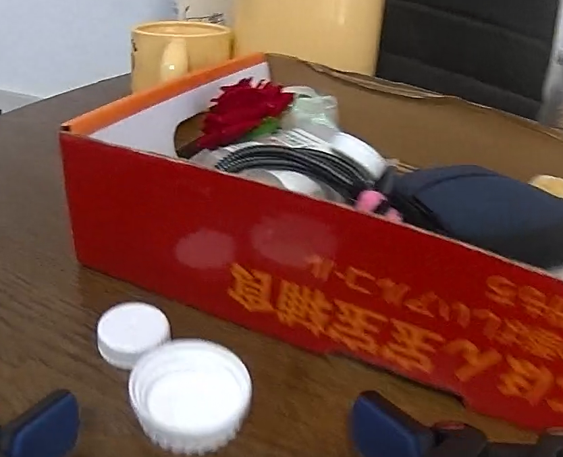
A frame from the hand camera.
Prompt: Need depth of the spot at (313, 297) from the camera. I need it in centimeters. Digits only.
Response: 18.5

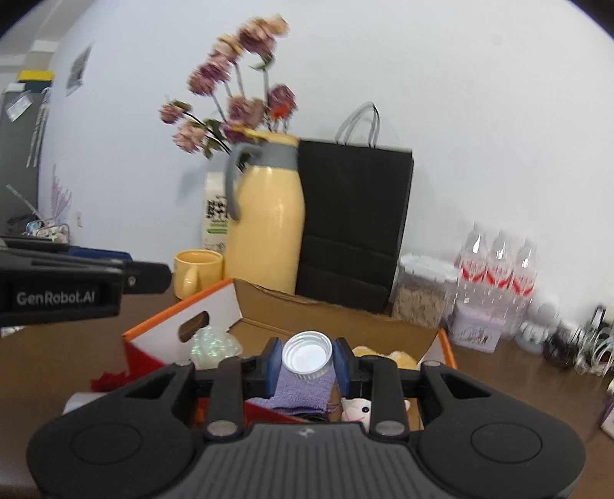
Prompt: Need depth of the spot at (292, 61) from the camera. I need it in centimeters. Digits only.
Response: 59.7

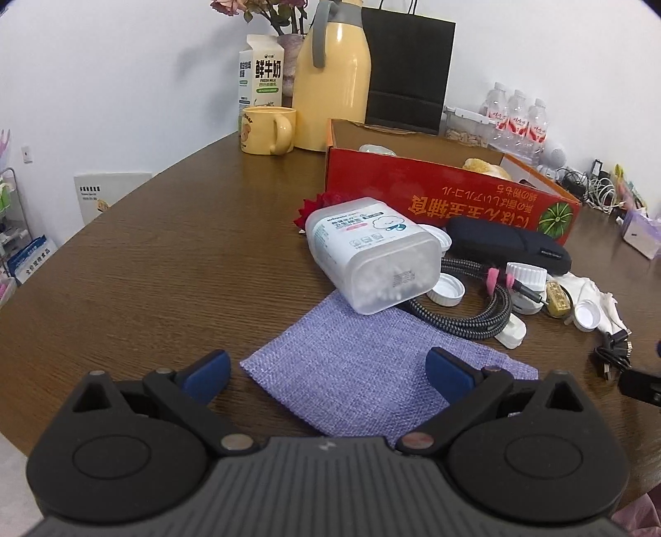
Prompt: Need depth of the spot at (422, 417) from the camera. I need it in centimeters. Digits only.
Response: 13.4

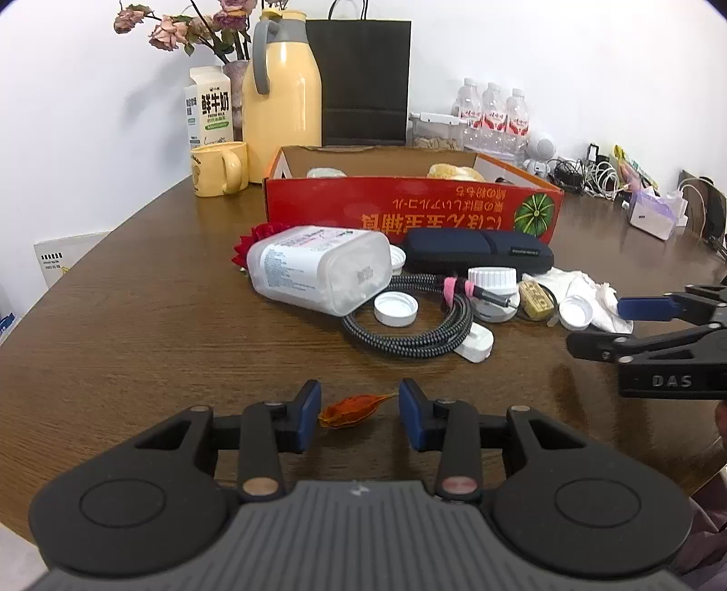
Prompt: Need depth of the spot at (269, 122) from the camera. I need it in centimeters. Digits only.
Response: 47.3

